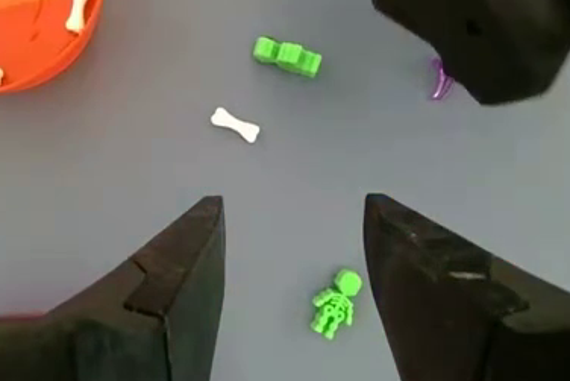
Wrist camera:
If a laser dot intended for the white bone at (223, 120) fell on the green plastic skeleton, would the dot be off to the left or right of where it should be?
right
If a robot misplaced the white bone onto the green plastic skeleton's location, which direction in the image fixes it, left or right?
left
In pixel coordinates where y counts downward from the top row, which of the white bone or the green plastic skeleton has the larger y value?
the green plastic skeleton
